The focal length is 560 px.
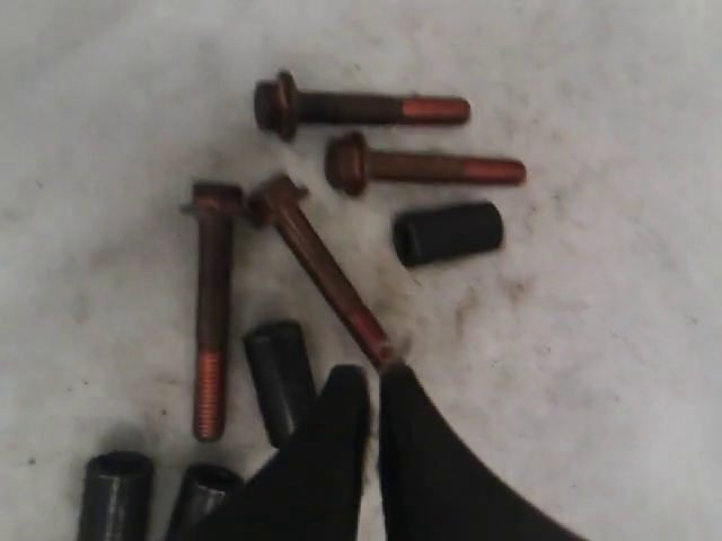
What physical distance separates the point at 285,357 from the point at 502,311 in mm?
84

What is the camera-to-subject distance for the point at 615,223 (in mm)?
220

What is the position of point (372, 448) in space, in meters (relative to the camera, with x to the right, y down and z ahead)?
(0.004, 0.068, 0.188)

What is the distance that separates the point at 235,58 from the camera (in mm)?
174

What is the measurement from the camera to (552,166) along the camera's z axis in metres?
0.211

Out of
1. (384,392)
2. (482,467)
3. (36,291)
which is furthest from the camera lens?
(36,291)

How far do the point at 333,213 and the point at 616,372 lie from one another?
129 mm

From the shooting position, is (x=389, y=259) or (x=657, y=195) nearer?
(x=389, y=259)

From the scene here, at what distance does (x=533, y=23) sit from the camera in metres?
0.209

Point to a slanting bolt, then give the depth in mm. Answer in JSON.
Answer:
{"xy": [322, 265], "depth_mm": 172}

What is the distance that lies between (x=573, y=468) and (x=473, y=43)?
162mm

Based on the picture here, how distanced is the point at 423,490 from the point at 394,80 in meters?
0.149

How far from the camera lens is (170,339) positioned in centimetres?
16.8

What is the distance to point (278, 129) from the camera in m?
0.167

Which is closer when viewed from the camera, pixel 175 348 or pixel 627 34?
pixel 175 348

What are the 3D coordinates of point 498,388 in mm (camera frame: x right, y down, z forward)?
(49, 52, 203)

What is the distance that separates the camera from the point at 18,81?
0.156m

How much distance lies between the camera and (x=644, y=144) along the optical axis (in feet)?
0.736
